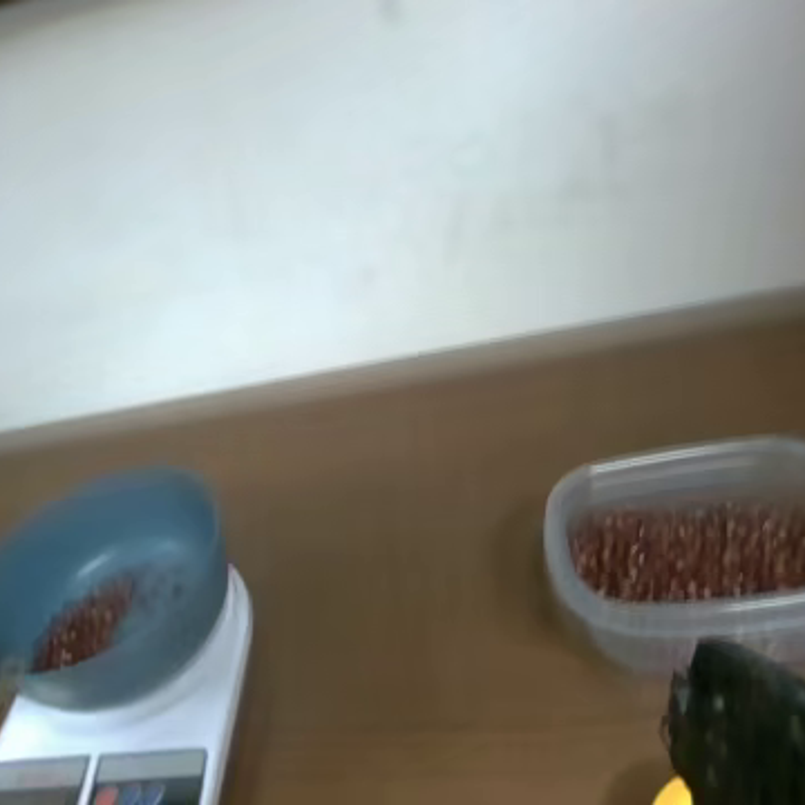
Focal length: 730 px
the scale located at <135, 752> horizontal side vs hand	Left
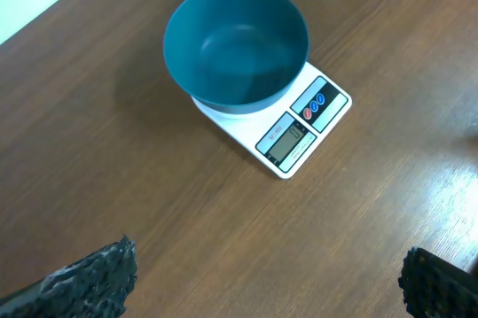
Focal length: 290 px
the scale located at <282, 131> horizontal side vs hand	Right
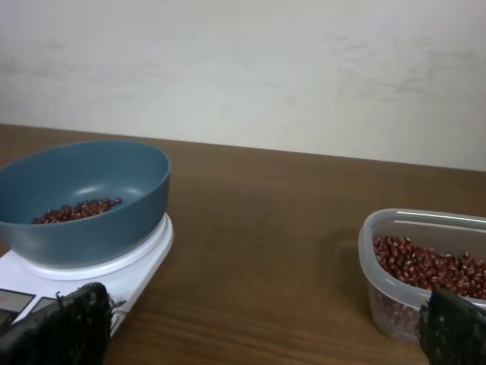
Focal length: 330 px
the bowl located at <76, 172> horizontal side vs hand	Left
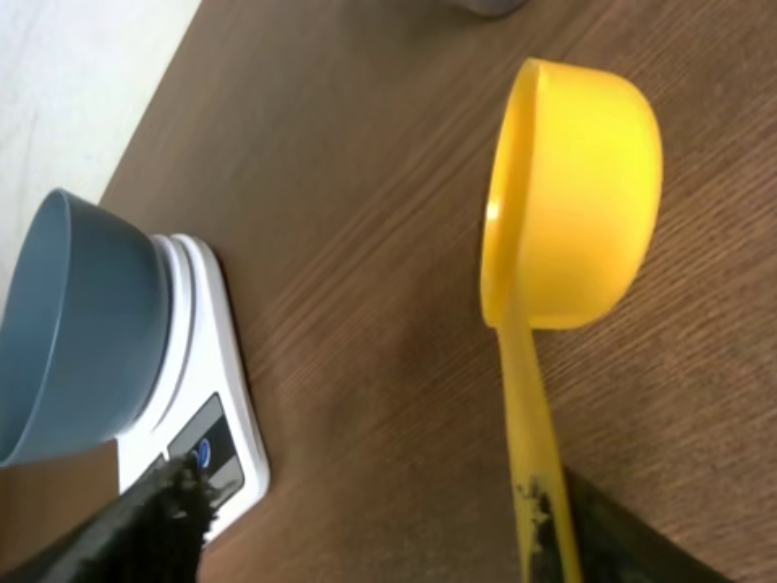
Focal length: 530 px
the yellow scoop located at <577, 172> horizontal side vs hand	Right
